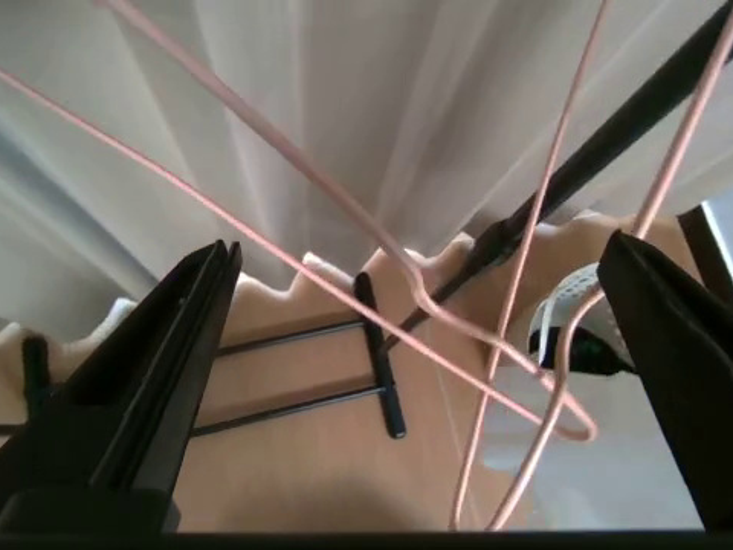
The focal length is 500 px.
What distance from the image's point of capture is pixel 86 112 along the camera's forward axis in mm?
483

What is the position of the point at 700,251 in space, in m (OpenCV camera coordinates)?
(0.967, -0.069, 1.406)

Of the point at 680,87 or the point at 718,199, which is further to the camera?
the point at 718,199

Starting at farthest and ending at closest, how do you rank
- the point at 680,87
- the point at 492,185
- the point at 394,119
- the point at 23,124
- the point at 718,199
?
the point at 718,199, the point at 492,185, the point at 394,119, the point at 23,124, the point at 680,87

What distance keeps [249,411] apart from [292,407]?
97mm

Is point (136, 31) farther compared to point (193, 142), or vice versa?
point (193, 142)

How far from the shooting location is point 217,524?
1.079 metres

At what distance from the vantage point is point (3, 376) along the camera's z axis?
3.675 ft

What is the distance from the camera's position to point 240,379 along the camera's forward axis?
117.6 centimetres

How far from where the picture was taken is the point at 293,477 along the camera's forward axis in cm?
112.9

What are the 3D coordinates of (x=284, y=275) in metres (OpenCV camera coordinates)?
(-0.185, 0.001, 1.148)

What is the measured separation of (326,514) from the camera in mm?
1114

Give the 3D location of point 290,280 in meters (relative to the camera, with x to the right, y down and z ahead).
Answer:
(-0.178, 0.012, 1.189)

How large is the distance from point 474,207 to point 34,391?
101.6 cm

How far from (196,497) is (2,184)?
0.819 meters

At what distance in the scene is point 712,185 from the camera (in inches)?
49.60

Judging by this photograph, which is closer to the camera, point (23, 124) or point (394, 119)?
point (23, 124)

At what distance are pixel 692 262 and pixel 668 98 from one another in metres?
1.432

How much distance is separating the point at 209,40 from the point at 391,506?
1.037 metres

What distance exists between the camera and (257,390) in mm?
1173

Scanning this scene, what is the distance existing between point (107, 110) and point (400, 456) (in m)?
0.953

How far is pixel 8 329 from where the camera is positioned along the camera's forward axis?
111.4 centimetres

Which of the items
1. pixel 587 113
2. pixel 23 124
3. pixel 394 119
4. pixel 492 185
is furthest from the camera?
pixel 492 185
